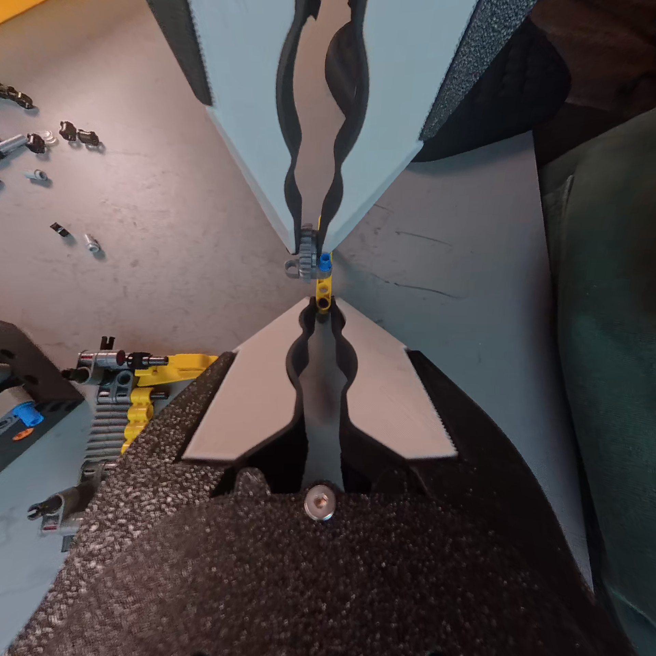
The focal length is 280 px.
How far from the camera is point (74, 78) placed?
0.608ft

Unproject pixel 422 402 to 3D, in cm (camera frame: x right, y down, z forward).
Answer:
(2.7, 2.1, 7.8)

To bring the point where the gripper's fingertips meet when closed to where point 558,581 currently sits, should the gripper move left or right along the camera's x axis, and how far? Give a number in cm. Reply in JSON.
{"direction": "right", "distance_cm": 3.8}

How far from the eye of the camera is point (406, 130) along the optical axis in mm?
81

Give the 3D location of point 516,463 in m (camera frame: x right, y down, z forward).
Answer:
(0.043, 0.031, 0.063)

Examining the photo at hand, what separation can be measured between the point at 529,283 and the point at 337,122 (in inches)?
6.85

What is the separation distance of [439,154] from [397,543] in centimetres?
22.7

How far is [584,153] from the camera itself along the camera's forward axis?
191mm

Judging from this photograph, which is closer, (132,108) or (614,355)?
(614,355)

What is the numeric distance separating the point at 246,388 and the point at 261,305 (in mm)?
84

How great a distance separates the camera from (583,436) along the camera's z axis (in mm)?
140

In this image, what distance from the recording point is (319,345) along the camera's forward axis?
6.13 inches

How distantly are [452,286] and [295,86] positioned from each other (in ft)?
0.61

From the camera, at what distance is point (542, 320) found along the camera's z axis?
0.571 feet

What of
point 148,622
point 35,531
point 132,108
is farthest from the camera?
point 132,108

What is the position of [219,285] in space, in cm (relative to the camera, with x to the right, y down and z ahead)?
(-6.3, -2.5, 15.9)

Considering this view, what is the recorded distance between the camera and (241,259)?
0.16m

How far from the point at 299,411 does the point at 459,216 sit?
0.18 metres

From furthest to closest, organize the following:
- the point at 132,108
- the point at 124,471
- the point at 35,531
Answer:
1. the point at 132,108
2. the point at 35,531
3. the point at 124,471

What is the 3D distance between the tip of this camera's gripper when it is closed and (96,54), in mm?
243

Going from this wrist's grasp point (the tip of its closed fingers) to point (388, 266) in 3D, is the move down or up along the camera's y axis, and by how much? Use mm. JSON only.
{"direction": "up", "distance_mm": 24}

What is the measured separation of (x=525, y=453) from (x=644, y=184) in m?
0.16

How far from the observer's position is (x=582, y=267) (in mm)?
156

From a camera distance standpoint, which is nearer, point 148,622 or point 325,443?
point 148,622

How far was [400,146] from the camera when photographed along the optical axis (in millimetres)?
84

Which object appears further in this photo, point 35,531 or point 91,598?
point 35,531

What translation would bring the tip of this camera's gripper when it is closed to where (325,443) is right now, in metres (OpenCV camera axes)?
(-0.001, 0.074, -0.010)
